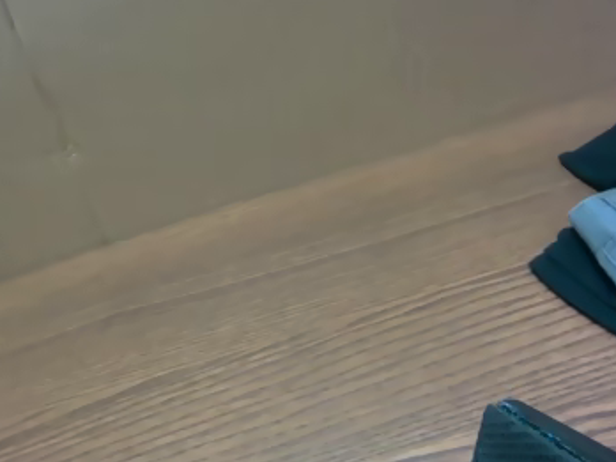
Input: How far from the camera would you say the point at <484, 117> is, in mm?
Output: about 664 mm
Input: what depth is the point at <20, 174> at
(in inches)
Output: about 22.2 in
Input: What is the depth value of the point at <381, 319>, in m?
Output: about 0.413 m
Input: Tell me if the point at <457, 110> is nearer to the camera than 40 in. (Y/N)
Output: Y
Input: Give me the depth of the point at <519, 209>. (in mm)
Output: about 499 mm
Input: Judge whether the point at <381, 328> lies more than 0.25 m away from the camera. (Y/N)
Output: Y
